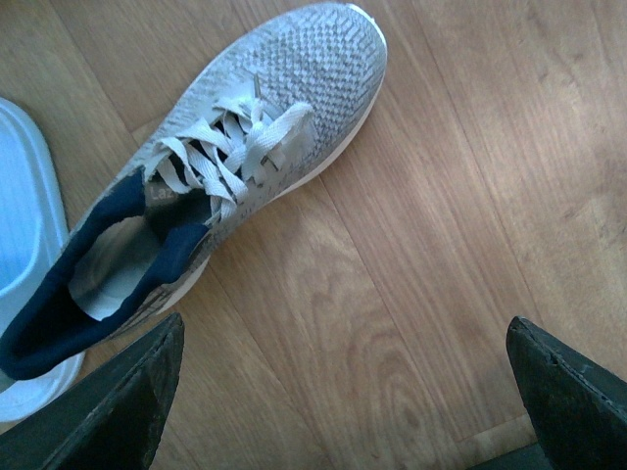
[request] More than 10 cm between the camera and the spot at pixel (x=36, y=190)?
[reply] yes
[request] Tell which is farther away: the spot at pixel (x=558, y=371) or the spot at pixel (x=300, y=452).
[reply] The spot at pixel (x=300, y=452) is deeper.
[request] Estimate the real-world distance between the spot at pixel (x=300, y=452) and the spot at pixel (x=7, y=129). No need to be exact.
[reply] I'd say 34 cm.
